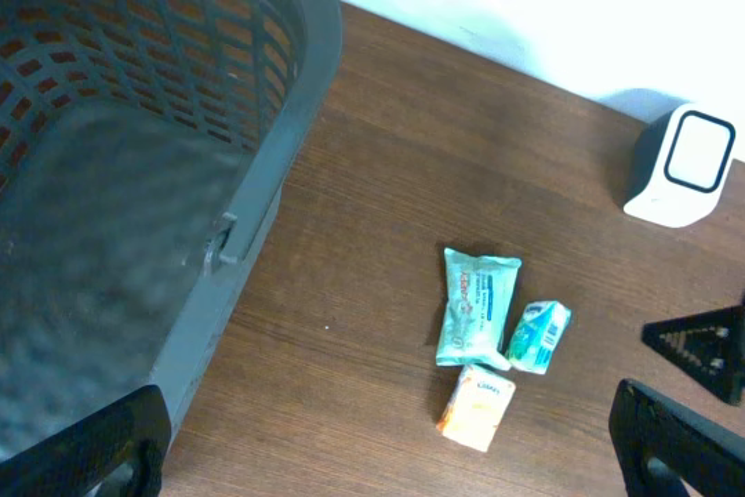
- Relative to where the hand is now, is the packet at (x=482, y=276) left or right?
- Pretty sure it's right.
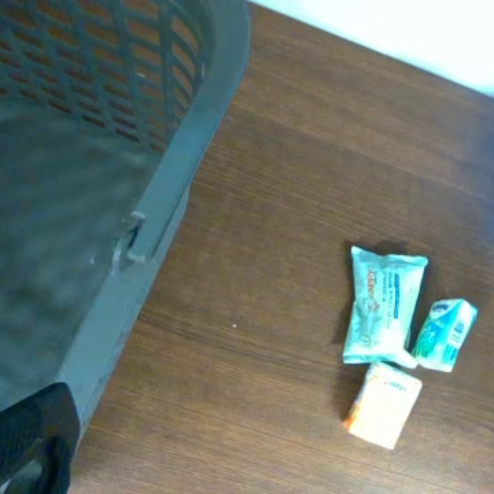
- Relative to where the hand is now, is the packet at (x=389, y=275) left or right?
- Pretty sure it's right.
